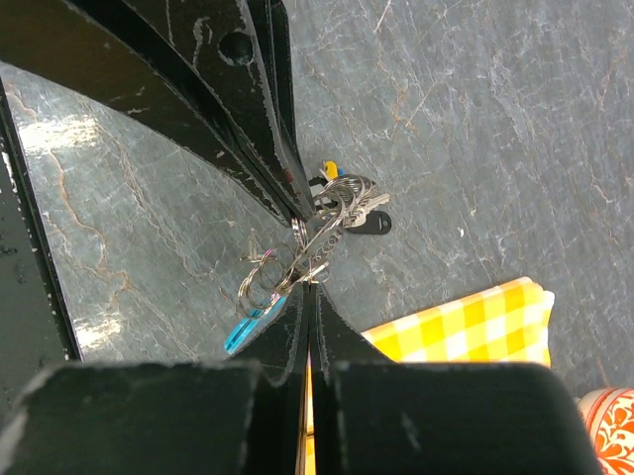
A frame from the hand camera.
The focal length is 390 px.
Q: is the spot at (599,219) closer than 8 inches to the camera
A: no
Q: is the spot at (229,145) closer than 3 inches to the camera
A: no
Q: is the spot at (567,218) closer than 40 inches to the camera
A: yes
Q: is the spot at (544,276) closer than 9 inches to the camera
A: no
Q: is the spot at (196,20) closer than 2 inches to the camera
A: no
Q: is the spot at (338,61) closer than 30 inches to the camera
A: yes
